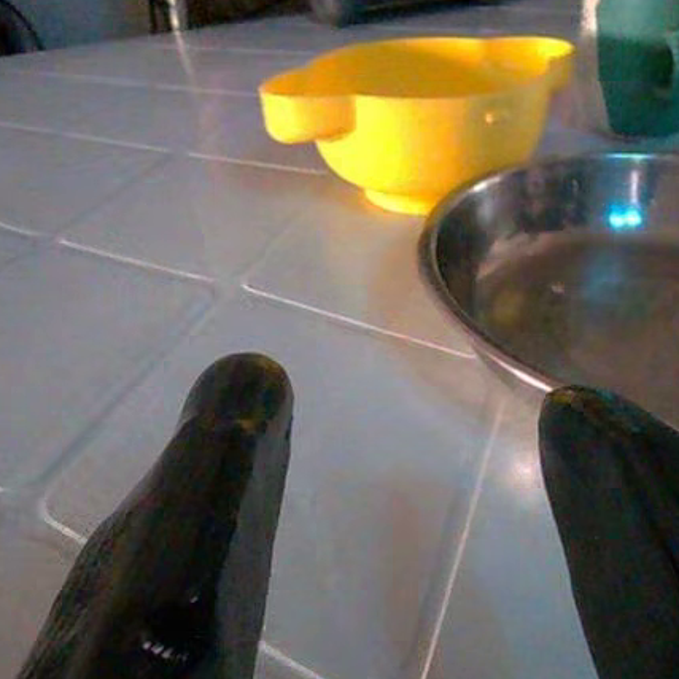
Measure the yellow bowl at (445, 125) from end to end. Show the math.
Real span ~ 10.8 cm
Edges: (266, 125), (543, 125)
Apparent span = 543 - 266 = 277 px
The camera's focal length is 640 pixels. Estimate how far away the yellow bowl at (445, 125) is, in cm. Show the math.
Distance from the camera = focal length * real span / apparent span = 640 * 10.8 / 277 = 25.0 cm
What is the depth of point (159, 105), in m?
0.44
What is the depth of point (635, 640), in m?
0.07
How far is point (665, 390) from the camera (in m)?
0.19
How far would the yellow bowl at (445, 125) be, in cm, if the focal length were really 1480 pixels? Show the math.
Distance from the camera = focal length * real span / apparent span = 1480 * 10.8 / 277 = 57.7 cm
